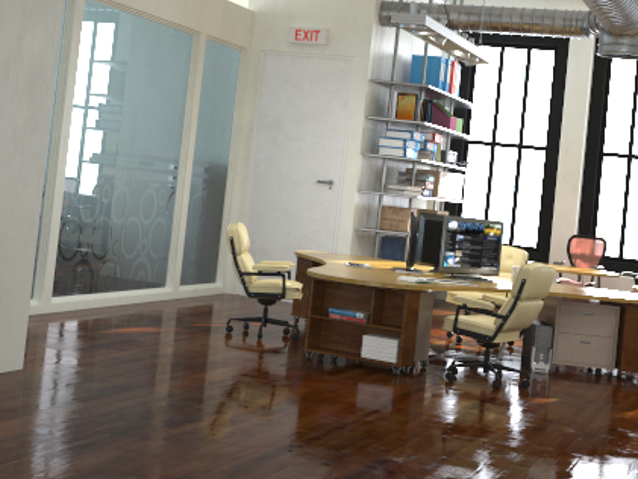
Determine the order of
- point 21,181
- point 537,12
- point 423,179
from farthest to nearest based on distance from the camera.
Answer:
point 423,179 → point 537,12 → point 21,181

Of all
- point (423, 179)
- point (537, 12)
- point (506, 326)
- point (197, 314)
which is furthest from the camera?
point (423, 179)

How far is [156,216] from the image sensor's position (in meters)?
14.7

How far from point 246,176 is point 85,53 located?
13.9ft

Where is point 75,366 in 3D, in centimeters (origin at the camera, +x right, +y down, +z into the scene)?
(-173, 89, 954)

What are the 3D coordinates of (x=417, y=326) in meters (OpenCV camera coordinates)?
(0.81, 0.71, 11.46)

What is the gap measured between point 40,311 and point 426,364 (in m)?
3.55

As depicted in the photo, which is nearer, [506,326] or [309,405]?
[309,405]

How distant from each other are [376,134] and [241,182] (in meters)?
1.78

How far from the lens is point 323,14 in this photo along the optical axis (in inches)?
640

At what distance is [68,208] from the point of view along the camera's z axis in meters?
12.8

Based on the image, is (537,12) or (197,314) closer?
(197,314)

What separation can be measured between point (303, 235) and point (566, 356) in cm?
469

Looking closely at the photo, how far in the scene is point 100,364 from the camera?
32.0 feet

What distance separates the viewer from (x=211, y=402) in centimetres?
872

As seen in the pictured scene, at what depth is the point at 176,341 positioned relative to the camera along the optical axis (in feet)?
37.8

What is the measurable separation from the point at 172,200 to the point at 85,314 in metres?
2.63

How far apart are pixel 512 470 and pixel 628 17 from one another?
21.9 ft

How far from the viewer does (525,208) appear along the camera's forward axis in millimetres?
25320

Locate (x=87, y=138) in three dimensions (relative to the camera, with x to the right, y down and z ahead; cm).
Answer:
(-226, -98, 1295)

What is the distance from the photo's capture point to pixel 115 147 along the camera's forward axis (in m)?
13.6

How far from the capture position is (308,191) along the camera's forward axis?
1636cm

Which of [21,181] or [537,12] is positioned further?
[537,12]
